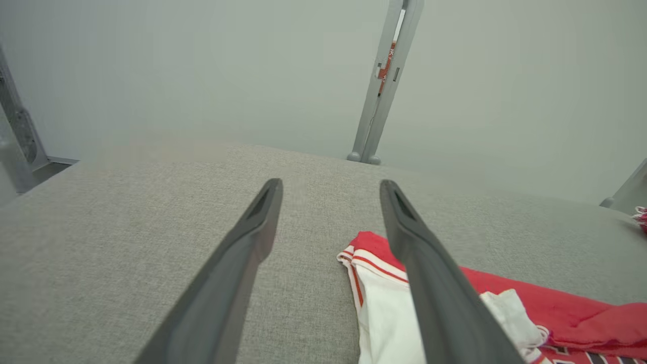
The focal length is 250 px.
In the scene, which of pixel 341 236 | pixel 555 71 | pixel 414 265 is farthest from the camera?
pixel 555 71

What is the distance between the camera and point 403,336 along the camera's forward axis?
0.528 ft

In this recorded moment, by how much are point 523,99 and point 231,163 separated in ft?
2.640

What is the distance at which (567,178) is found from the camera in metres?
0.836

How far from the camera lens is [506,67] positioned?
0.644 m

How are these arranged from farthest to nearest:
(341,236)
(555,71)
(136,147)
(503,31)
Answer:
(555,71), (503,31), (136,147), (341,236)

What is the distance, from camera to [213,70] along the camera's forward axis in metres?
0.639

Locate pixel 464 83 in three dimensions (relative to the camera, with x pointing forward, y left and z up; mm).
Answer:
(666, -383, 248)

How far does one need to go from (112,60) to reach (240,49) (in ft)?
1.107

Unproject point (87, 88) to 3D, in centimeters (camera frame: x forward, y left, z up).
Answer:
(64.7, 64.6, 23.7)

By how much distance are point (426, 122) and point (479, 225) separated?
0.465m

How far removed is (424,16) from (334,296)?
65.6 centimetres

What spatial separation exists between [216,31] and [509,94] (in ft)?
2.616

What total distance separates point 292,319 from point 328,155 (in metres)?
0.619

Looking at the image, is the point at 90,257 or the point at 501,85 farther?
the point at 501,85

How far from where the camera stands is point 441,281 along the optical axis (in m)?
0.063

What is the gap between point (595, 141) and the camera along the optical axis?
2.509 ft

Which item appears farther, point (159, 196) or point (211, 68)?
point (211, 68)

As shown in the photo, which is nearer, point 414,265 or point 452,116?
point 414,265

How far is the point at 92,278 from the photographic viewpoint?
0.188 m

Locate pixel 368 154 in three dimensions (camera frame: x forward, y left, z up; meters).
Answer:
(0.785, -0.142, 0.064)

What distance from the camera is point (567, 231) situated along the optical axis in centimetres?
35.8

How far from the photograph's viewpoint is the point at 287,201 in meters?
0.300
